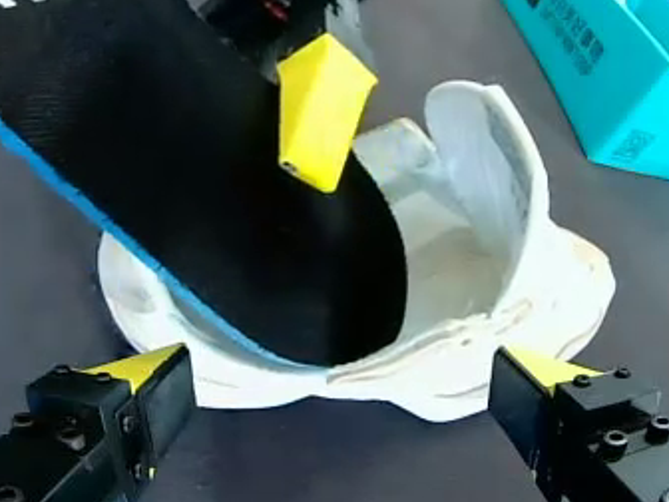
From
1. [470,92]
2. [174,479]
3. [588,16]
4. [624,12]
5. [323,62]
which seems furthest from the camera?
[588,16]

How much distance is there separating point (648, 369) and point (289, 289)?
32.2cm

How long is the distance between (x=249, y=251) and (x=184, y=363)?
38 mm

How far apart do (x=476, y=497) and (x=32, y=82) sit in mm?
265

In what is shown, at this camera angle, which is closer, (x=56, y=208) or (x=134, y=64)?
(x=134, y=64)

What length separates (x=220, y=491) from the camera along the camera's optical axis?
183 mm

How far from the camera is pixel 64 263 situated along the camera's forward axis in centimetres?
21.9

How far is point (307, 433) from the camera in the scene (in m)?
0.21

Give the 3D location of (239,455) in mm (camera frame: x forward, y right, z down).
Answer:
(195, -48, 106)

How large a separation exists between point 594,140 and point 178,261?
418 mm

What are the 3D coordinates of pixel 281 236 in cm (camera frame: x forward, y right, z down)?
(10.7, -1.3, -0.4)

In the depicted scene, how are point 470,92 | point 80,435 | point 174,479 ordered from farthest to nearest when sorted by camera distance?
point 174,479, point 470,92, point 80,435

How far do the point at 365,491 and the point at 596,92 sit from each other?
0.41m

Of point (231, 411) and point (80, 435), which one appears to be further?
point (231, 411)

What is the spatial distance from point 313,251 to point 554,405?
73mm

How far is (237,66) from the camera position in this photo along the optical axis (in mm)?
109

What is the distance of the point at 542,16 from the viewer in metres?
0.42

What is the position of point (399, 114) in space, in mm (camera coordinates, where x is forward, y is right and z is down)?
(336, 54, -114)

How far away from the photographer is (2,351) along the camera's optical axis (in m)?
0.18

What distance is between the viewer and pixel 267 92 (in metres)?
0.12

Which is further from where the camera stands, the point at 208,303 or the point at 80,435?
the point at 208,303

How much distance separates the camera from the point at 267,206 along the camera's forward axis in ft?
0.35

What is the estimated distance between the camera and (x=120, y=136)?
7.6 centimetres
